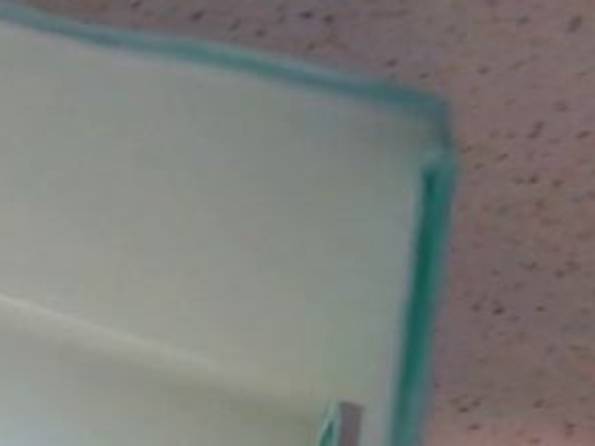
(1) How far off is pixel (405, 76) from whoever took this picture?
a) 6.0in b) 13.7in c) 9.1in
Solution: c)
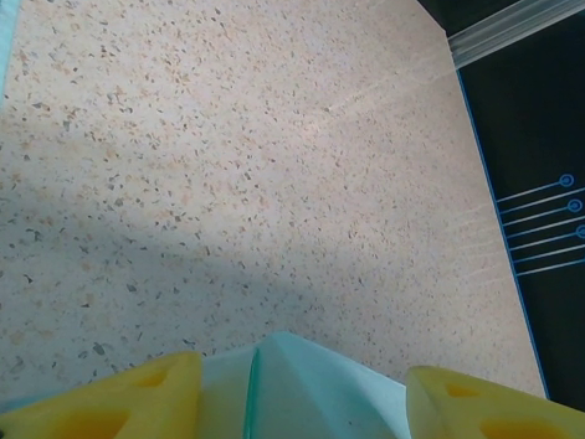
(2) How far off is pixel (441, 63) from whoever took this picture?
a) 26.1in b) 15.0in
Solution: a)
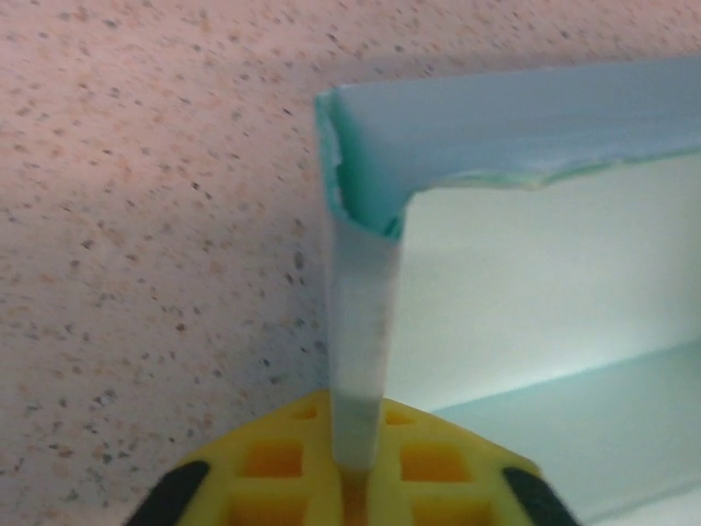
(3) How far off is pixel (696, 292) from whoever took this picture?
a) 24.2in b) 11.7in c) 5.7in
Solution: c)
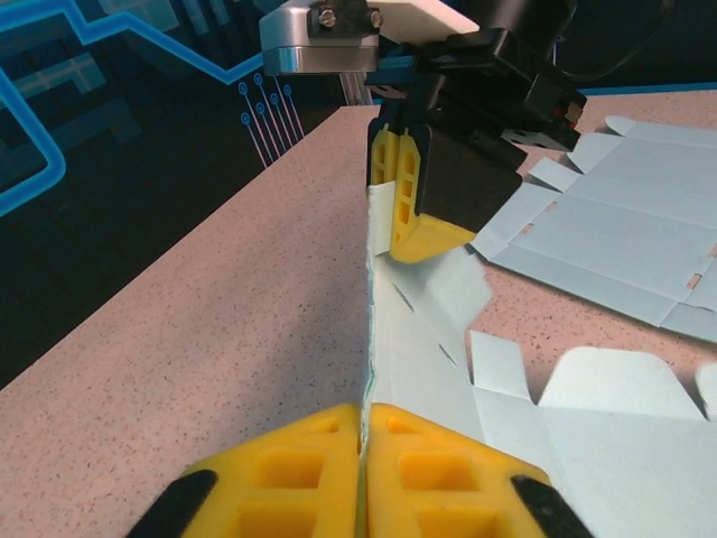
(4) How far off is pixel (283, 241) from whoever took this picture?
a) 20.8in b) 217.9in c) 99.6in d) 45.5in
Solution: a)
